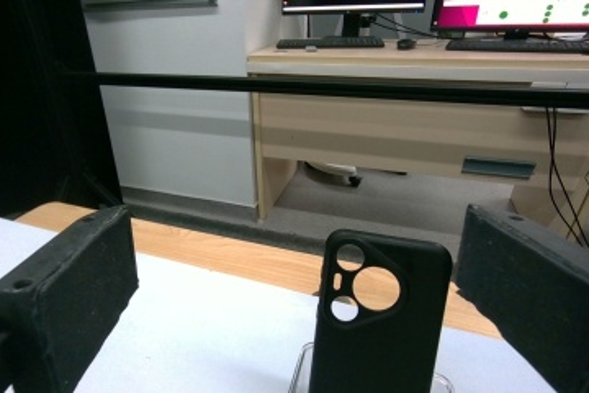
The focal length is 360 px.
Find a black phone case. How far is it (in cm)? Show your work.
Pixel: (373, 349)
Edge pixels: (318, 309), (441, 327)
Span in the image = √((441 - 318)² + (327 - 309)²) = 124 px
True span ≈ 7.5 cm
Distance from the camera = focal length × true span / span in the image = 360 × 7.5 / 124 = 21.8 cm
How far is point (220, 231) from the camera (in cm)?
162.6
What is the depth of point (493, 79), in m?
1.07
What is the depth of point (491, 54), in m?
1.16
